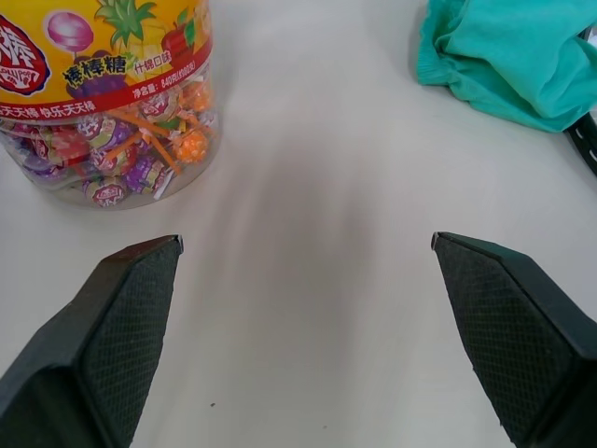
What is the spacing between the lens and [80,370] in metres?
0.06

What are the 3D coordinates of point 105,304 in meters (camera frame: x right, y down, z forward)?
(-0.032, 0.014, 0.063)

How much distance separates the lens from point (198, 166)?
0.25m

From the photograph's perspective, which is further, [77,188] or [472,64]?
[472,64]

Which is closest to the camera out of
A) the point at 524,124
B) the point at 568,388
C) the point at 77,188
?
the point at 568,388

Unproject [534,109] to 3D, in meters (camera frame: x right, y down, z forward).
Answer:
(0.196, -0.092, 0.288)

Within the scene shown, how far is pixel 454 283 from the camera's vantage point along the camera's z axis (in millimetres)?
92

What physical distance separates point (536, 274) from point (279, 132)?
0.775 feet

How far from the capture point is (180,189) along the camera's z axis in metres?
0.25

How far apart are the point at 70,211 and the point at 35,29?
13.3 cm

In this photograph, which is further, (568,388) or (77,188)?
(77,188)

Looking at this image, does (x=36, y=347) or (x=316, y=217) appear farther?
(x=316, y=217)

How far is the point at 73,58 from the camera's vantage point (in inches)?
5.79

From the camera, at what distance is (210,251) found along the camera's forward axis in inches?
8.79

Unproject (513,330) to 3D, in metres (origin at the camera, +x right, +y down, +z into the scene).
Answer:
(0.042, 0.020, 0.068)

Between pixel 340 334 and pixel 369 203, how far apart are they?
9.5 centimetres

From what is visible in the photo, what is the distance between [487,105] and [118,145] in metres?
0.28

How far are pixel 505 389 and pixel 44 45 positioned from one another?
18.3 cm

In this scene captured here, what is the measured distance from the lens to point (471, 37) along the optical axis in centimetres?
29.2

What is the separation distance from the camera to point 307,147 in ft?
0.90

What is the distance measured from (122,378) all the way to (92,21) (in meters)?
0.14

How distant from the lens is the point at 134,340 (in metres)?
0.07

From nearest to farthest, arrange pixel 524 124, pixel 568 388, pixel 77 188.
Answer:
pixel 568 388
pixel 77 188
pixel 524 124
